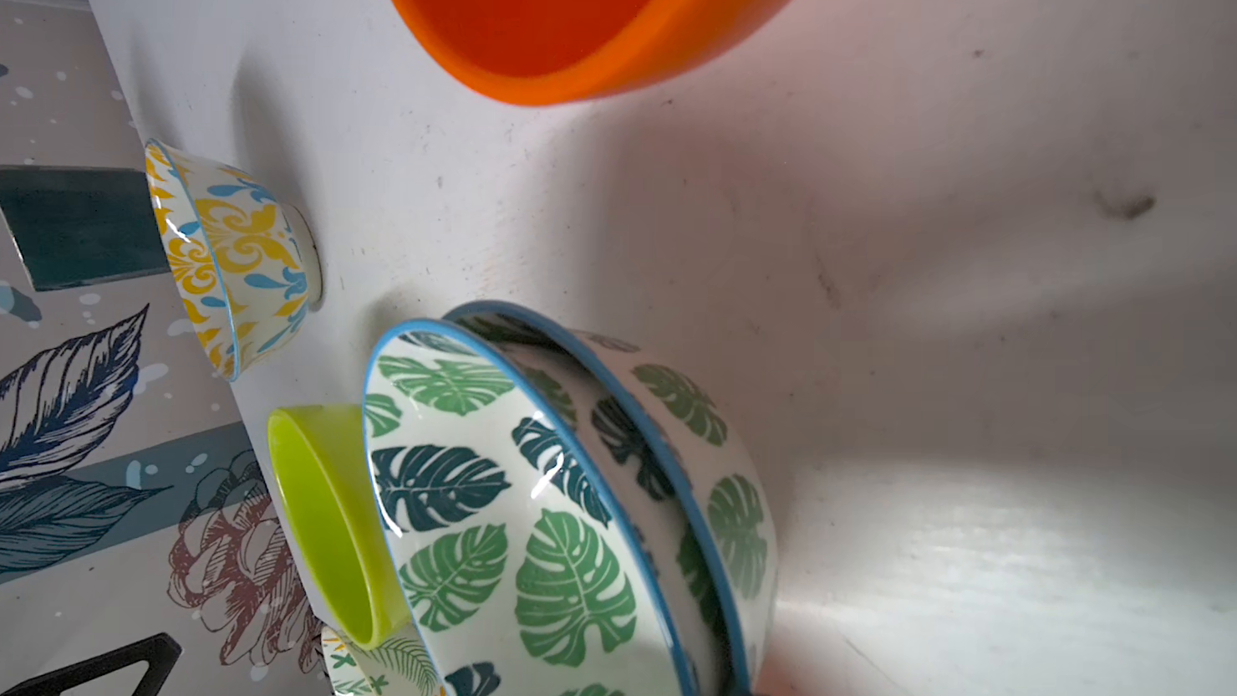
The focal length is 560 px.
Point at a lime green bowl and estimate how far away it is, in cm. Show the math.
Position in the image: (315, 435)
Edges: (308, 406), (366, 648)
Apparent size = sqrt((366 - 308)^2 + (648 - 406)^2) = 249 px
Physical size ≈ 10.5 cm
Distance = focal length * physical size / apparent size = 560 * 10.5 / 249 = 23.6 cm
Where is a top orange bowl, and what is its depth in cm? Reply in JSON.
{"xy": [526, 2], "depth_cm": 10.4}
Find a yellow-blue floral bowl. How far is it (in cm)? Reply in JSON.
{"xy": [237, 239], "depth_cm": 27.7}
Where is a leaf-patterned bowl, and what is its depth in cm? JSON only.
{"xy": [526, 577], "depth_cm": 17.1}
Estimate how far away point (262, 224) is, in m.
0.291
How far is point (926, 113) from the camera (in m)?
0.102
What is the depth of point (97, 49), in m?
0.598
